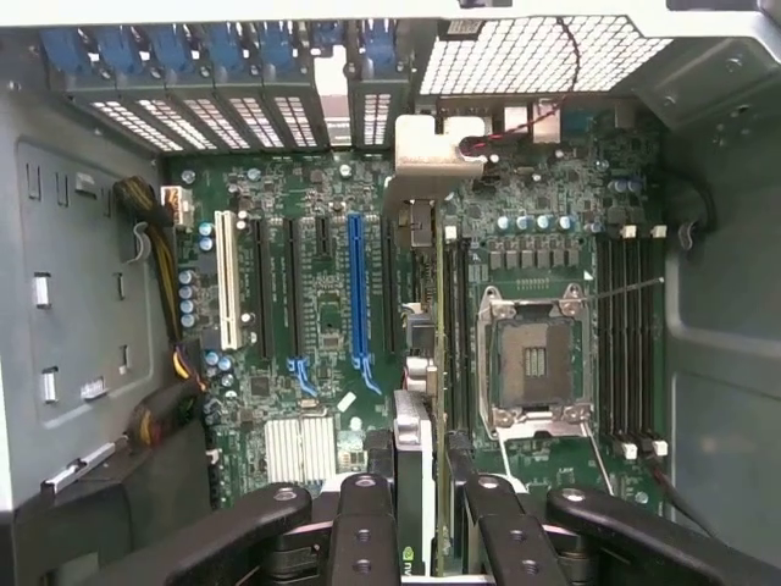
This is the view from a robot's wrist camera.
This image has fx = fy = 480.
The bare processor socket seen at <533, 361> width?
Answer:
Around 3.0 inches.
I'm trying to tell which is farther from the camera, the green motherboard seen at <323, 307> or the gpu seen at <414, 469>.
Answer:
The green motherboard.
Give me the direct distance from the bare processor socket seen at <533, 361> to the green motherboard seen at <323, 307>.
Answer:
Around 5.7 inches.
